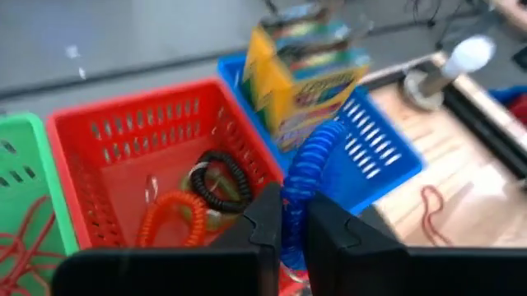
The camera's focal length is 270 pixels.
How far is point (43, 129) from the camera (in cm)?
14.9
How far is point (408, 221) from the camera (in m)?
0.416
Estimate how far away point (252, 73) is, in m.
0.201
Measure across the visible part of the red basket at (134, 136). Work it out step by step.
Real size ~ 11.4 cm
Edge pixels: (63, 187), (257, 135)
Size in the image = sqrt((257 - 63)**2 + (187 - 135)**2) = 201 px
